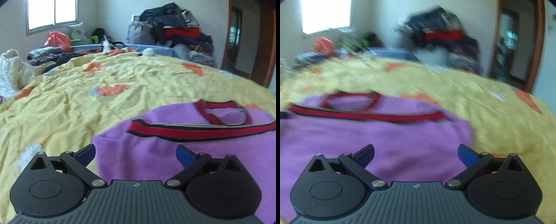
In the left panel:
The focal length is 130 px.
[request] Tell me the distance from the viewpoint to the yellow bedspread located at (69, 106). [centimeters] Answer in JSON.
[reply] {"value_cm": 24.1}
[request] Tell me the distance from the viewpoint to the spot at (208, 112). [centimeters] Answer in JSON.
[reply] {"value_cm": 22.8}
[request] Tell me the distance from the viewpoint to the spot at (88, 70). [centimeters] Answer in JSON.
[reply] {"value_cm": 40.9}
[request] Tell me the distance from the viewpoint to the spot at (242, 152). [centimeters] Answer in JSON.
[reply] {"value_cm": 15.4}
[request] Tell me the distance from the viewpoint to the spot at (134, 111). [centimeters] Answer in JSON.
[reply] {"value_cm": 23.9}
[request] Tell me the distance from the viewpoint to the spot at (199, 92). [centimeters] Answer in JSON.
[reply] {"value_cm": 31.3}
